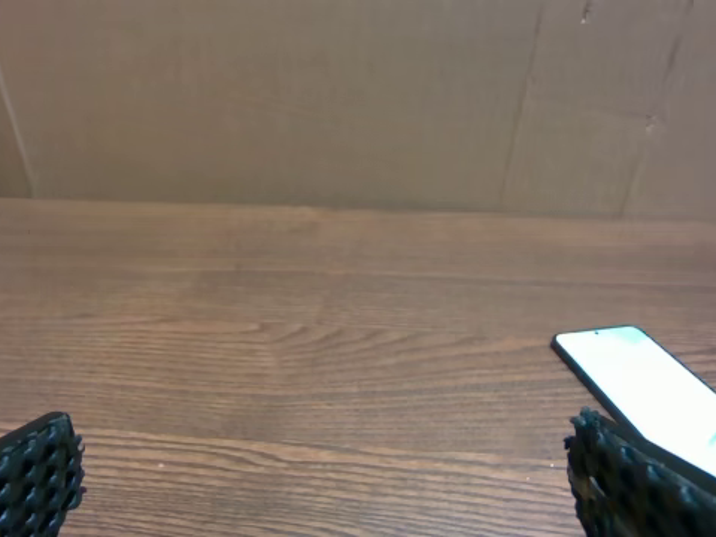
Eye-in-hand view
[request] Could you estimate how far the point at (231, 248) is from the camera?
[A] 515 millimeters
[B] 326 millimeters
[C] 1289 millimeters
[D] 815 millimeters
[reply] [A]
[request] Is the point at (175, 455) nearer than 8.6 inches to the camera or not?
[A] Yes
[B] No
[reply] [B]
